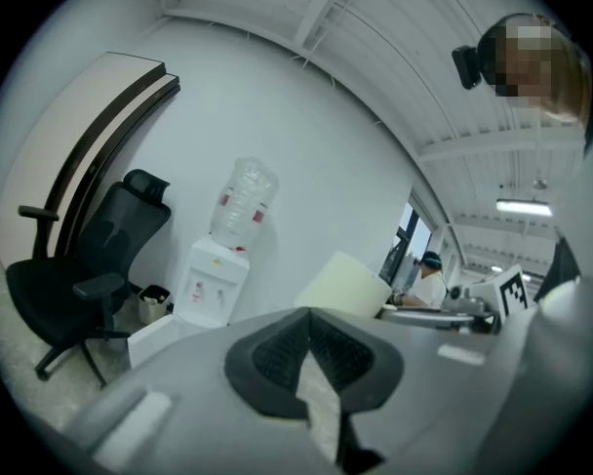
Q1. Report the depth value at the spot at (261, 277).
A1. ~46.2 inches.

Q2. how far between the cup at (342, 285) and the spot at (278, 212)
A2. ~40.9 inches.

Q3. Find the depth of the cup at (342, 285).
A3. ~5.9 inches.

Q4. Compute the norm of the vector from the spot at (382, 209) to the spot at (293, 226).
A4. ~44.2 inches.

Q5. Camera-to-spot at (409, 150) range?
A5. ~54.7 inches.

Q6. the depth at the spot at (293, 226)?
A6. ~47.3 inches.

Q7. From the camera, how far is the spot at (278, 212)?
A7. ~44.8 inches.

